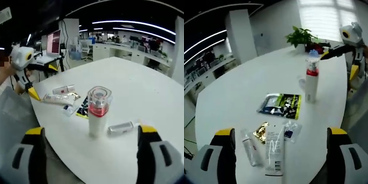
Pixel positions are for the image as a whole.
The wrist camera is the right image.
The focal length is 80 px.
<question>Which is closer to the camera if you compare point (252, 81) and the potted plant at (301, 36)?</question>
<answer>point (252, 81)</answer>
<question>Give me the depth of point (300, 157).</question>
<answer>15.4 cm</answer>
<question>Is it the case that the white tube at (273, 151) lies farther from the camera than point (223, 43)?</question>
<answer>no</answer>
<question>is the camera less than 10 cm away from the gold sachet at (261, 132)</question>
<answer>no</answer>
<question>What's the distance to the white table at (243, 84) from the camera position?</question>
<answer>51.1 cm</answer>
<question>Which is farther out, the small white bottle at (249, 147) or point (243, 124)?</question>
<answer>point (243, 124)</answer>
